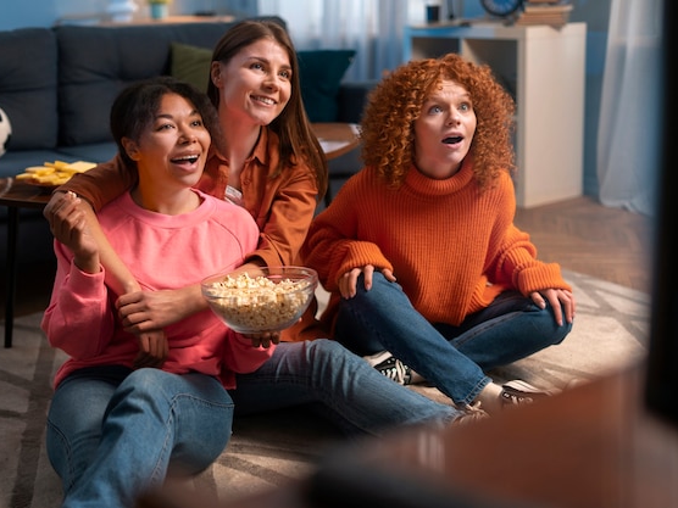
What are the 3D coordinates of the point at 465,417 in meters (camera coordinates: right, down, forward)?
(0.22, 0.29, 1.77)

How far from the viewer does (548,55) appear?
13.7ft

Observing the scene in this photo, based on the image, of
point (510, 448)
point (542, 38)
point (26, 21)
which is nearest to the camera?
point (510, 448)

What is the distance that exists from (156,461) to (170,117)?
2.16 ft

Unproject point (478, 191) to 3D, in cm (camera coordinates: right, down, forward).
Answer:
(30, -13, 217)

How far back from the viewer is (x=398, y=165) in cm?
214

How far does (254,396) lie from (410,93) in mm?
715

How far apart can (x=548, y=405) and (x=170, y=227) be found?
1.44m

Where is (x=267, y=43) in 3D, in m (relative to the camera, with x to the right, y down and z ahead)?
(-0.15, -0.45, 2.16)

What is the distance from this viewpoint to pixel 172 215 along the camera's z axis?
1.89 metres

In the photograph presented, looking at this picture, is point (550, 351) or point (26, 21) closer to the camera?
point (550, 351)

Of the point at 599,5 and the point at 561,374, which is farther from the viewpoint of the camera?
the point at 599,5

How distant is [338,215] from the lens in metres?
2.22

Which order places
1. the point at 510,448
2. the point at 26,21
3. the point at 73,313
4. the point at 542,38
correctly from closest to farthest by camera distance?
the point at 510,448 < the point at 73,313 < the point at 542,38 < the point at 26,21

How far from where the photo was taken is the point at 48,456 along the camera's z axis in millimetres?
1828

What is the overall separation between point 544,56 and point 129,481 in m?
3.14

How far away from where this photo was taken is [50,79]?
362 centimetres

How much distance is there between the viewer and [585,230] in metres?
3.80

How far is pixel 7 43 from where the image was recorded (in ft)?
11.7

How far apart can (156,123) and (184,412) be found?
0.55 metres

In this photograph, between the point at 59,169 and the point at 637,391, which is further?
the point at 59,169

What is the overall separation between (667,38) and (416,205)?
5.99 feet

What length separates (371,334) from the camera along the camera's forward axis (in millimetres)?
2216
